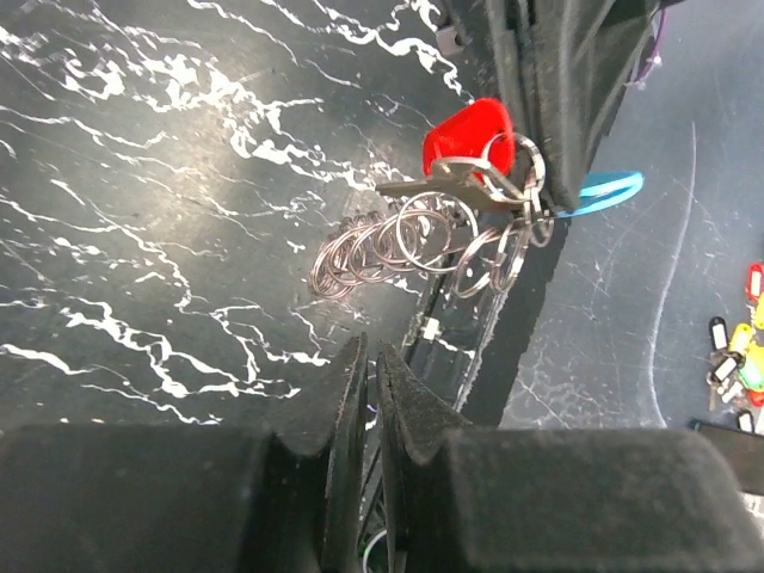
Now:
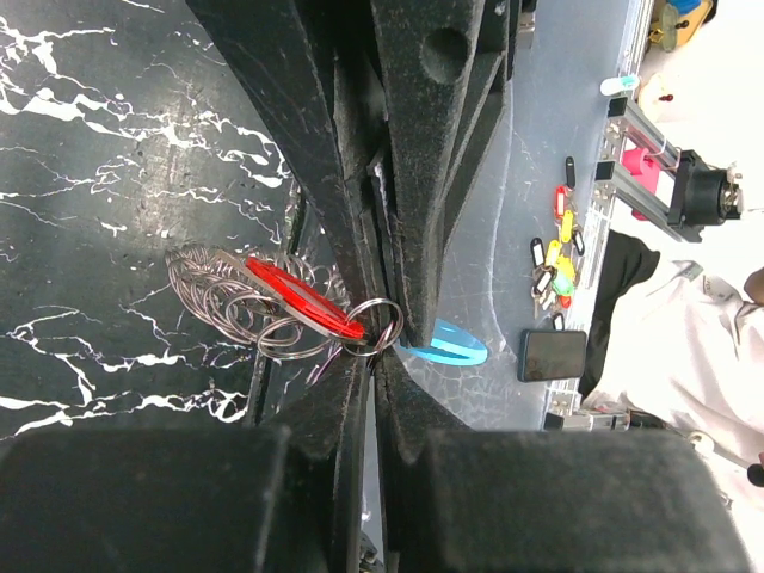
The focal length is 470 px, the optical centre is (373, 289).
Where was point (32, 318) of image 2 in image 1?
[228, 305]
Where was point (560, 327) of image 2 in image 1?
[748, 428]
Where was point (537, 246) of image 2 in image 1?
[719, 326]
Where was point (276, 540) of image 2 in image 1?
on the gripper
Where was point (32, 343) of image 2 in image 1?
[224, 324]
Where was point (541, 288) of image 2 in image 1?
[721, 375]
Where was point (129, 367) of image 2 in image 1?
[286, 360]
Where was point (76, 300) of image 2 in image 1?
[259, 298]
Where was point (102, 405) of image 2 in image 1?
[260, 386]
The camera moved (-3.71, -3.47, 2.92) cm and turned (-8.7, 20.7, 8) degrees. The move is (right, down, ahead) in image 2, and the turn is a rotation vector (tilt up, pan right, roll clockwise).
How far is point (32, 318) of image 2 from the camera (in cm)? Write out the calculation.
Same point in image 1: (228, 305)
Lens distortion: small
Corrected for the turn = (228, 305) rotated by (8.7, -20.7, -8) degrees = (7, 267)
Disparity in y = 267 - 318 = -51 px
Pixels from centre = 267 - 289 = -22 px
Depth = (focal length * move down - pixels from centre * move ahead) / disparity = (470 * (-3.47) - (-22) * 2.92) / (-51) = (-1630.9 - (-64.24)) / (-51) = -1566.66 / (-51) = 30.7 cm
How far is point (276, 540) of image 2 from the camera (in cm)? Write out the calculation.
Same point in image 1: it moves with the camera, so can't triangulate
Depth by eye ~ 3.7 cm
